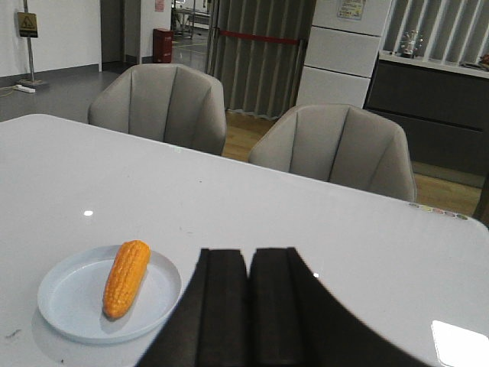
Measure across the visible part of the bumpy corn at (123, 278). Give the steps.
Actual span ≈ 4.2 cm
Endpoints: (110, 273), (139, 284)
Span in the image = √((139 − 110)² + (284 − 273)²) = 31 px
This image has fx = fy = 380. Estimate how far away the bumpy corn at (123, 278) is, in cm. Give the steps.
Distance from the camera = focal length × actual span ÷ span in the image = 380 × 4.2 ÷ 31 = 51.5 cm
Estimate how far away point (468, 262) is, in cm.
74.6
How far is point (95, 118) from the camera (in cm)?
128.4
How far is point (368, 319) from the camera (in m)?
0.56
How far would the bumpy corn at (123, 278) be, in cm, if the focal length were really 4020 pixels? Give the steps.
Distance from the camera = focal length × actual span ÷ span in the image = 4020 × 4.2 ÷ 31 = 544.6 cm
